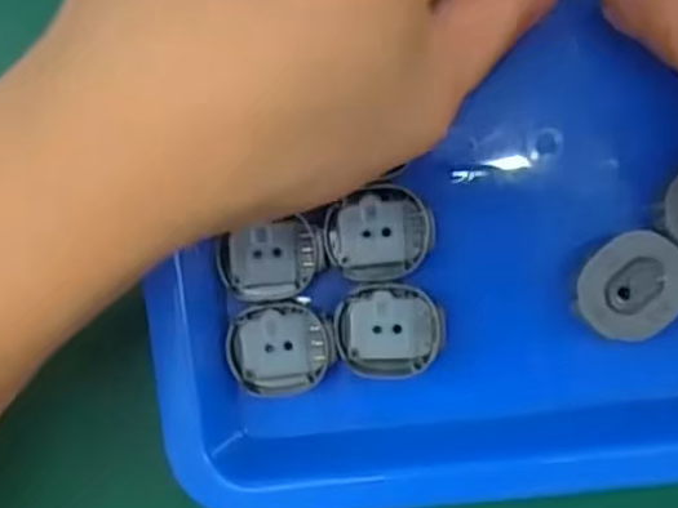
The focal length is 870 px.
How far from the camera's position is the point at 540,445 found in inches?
9.38

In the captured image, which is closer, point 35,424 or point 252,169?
point 252,169

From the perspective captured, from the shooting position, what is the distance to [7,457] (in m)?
0.24

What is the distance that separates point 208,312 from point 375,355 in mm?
47

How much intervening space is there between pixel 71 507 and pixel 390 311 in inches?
4.50

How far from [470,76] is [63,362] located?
14.7cm

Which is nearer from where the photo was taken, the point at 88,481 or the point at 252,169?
the point at 252,169

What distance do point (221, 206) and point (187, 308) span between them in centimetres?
6.5

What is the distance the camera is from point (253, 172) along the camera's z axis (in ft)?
0.54

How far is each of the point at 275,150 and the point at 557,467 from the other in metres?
0.13

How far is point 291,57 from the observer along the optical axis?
15.2cm

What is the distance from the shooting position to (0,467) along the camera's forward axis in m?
0.24

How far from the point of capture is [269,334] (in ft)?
0.78

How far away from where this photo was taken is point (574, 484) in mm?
235

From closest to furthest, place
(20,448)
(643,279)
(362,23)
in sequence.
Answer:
(362,23) → (643,279) → (20,448)

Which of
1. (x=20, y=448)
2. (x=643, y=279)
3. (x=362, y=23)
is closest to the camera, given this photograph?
(x=362, y=23)

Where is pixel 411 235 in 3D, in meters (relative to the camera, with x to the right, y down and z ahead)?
(0.019, -0.005, 0.235)

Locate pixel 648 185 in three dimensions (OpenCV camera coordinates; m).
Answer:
(0.080, -0.018, 0.234)

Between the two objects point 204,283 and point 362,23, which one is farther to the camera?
point 204,283

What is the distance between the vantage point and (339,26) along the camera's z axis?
0.504 ft

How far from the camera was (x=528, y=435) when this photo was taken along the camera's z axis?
0.785 feet

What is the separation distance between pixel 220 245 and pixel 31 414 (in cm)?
7.7

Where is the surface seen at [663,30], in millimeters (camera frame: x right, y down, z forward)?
(74, -51, 207)
